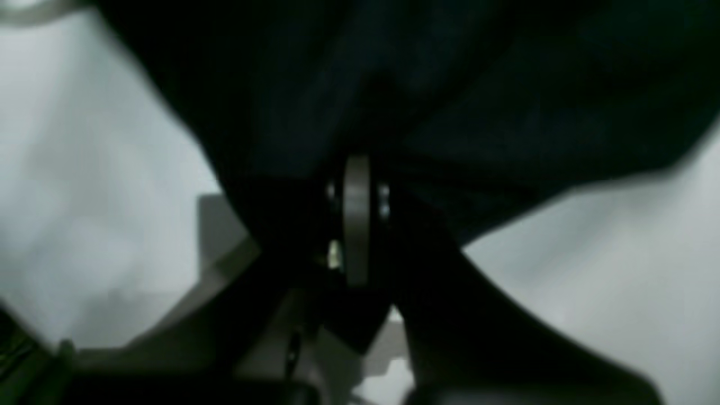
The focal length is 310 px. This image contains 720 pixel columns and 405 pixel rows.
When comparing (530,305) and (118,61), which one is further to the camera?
(530,305)

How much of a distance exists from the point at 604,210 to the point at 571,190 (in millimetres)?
28

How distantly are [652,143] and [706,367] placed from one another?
0.565ft

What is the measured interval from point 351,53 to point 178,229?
3.90 inches

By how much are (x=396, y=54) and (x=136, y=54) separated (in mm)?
96

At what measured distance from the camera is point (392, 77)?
13.0 cm

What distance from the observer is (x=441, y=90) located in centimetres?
13.4

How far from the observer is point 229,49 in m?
0.113

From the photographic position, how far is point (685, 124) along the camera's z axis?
152 mm

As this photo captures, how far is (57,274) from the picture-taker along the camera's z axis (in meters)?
0.117

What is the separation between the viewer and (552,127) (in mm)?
142

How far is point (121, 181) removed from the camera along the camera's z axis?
0.116 metres

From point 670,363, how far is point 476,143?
0.204 m

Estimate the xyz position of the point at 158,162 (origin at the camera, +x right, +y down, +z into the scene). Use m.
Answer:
(-0.077, -0.015, 0.117)

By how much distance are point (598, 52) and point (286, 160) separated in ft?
0.493

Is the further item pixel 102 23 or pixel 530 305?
pixel 530 305

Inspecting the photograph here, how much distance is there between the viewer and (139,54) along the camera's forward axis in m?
0.108

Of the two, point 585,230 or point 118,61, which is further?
point 585,230

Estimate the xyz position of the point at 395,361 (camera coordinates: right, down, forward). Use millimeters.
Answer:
(17, 80, 155)

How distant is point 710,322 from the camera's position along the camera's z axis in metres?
0.194

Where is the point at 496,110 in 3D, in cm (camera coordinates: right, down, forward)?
(6.1, -4.2, 13.9)
